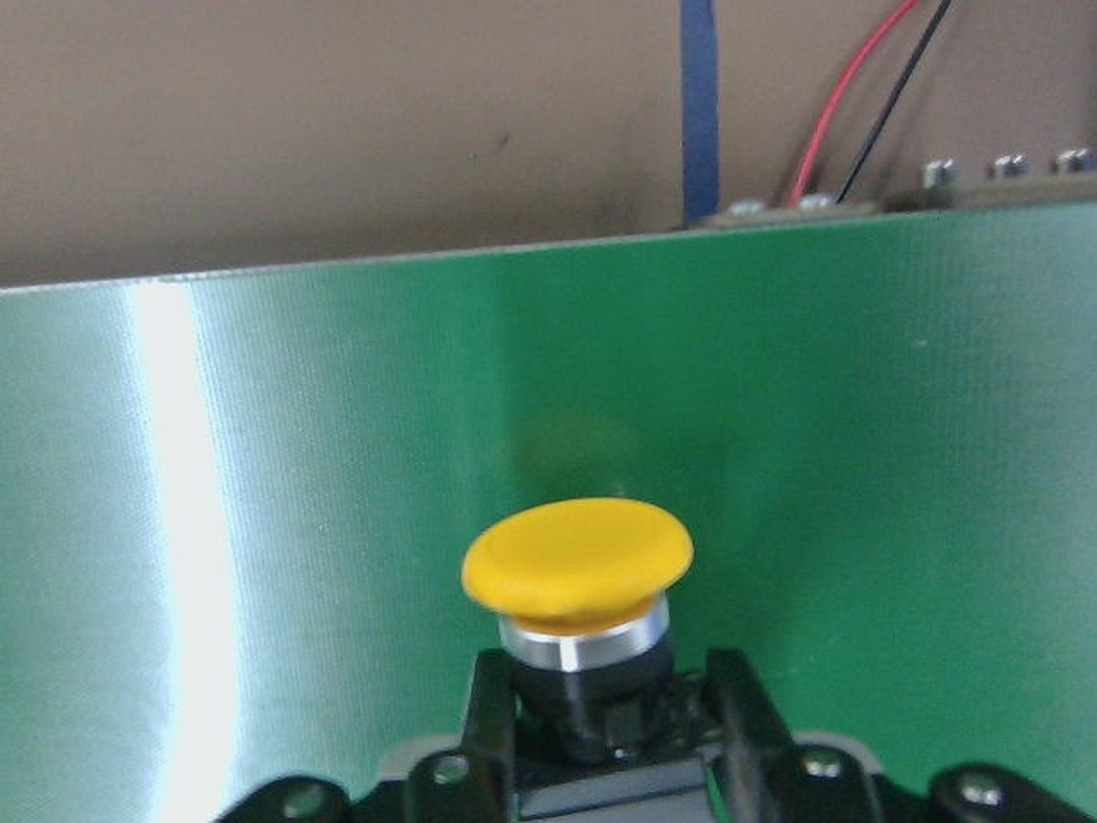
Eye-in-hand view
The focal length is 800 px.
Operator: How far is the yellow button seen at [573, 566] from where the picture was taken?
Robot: 5.6 in
